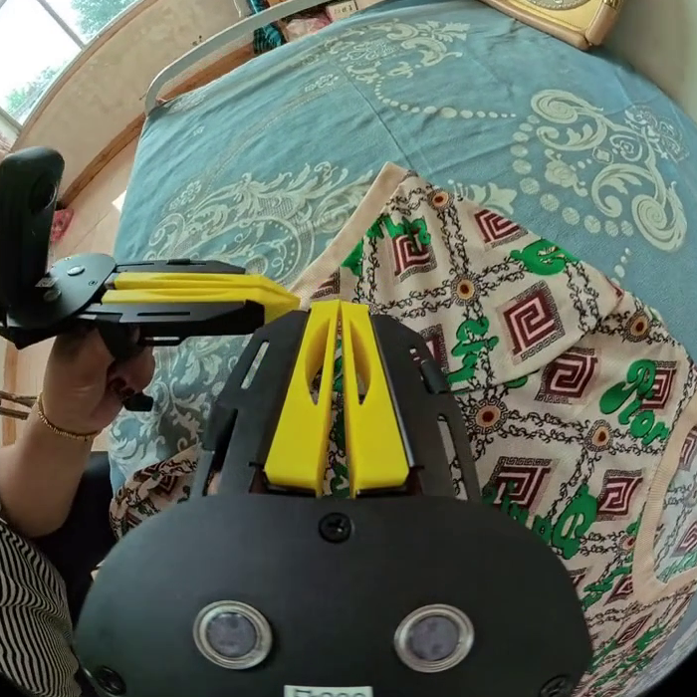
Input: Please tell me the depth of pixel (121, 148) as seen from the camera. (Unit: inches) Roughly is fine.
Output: That's 78 in.
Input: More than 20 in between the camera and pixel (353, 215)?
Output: No
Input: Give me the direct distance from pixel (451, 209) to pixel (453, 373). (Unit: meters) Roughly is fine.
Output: ~0.16 m
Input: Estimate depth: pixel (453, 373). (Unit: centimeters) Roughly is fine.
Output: 21 cm from the camera.
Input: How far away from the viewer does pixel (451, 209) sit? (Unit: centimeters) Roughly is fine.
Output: Roughly 24 cm from the viewpoint.
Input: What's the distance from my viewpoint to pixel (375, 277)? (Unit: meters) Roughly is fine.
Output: 0.24 m, roughly.
